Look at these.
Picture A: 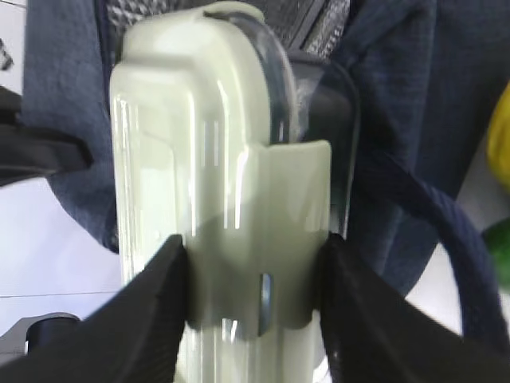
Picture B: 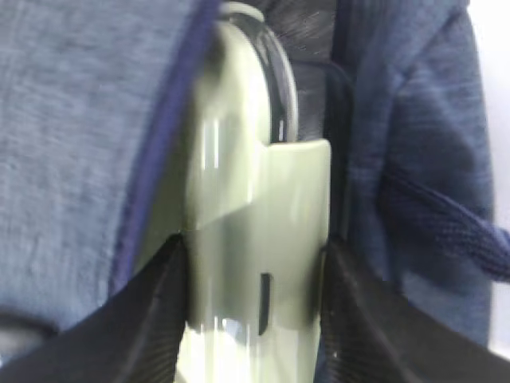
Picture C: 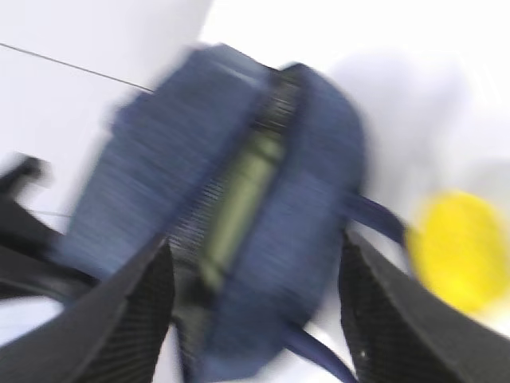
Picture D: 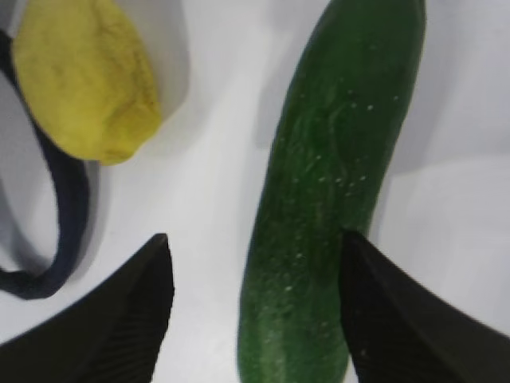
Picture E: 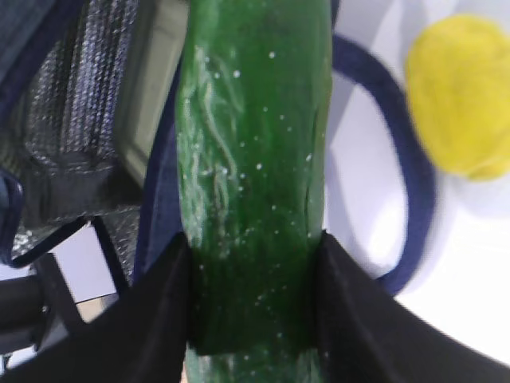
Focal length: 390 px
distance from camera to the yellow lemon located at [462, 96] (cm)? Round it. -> 15 centimetres
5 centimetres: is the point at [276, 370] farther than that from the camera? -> yes
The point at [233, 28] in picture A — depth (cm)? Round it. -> 9 centimetres
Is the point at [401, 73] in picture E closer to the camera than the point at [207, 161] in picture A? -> no
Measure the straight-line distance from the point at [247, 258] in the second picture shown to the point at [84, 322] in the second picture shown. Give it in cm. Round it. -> 4 centimetres
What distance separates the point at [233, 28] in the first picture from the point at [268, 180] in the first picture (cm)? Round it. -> 4 centimetres
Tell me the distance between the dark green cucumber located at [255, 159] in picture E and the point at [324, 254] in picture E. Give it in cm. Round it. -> 3 centimetres
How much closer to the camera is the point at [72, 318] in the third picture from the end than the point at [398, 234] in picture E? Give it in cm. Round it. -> 14 centimetres
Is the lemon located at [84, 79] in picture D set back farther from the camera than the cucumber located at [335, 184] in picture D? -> yes
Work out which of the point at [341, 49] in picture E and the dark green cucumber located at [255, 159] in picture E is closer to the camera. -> the dark green cucumber located at [255, 159] in picture E
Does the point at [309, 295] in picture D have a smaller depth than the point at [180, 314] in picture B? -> no
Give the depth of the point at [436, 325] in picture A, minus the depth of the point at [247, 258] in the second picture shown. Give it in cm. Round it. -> -2 centimetres
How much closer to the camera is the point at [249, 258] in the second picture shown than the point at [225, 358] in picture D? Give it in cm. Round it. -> 11 centimetres
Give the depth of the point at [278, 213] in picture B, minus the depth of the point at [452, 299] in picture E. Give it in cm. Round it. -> -10 centimetres
